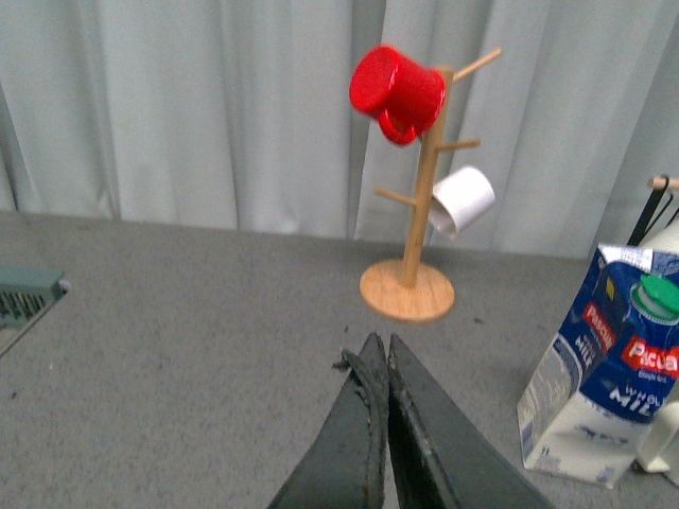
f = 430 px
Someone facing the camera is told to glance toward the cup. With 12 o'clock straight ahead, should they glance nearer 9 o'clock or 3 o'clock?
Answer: 9 o'clock
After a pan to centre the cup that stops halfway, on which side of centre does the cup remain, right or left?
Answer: Right
